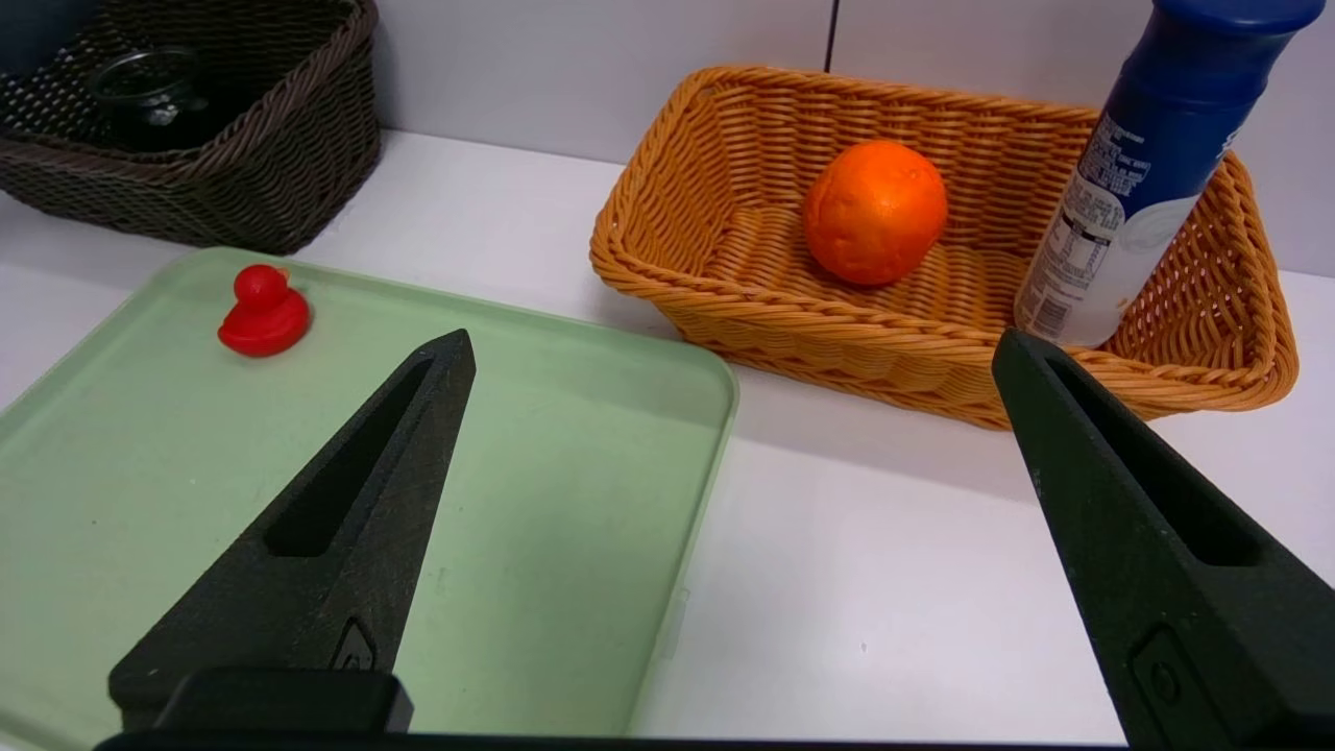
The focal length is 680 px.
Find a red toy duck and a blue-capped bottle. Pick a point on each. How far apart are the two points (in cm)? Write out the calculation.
Red toy duck: at (263, 312), depth ≈ 38.2 cm
Blue-capped bottle: at (1136, 178), depth ≈ 26.7 cm
Difference across the image ≈ 41.9 cm
Depth difference = 38.2 - 26.7 = 11.5 cm
Total distance = √(difference across the image² + depth difference²) = √(41.9² + 11.5²) = 43.4 cm
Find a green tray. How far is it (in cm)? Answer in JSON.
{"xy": [520, 500], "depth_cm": 32.9}
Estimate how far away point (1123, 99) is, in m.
0.26
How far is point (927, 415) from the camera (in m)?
0.35
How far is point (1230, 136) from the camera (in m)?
0.25
